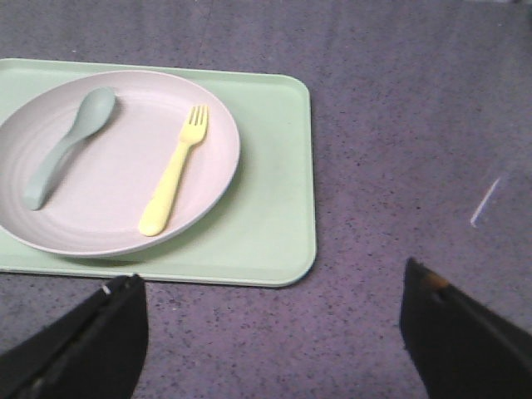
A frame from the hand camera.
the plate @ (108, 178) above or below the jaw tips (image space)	Above.
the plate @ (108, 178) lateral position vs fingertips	0.147m to the left.
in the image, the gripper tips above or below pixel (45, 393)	Above.
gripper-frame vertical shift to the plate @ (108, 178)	0.052m down.
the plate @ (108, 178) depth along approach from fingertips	0.258m.
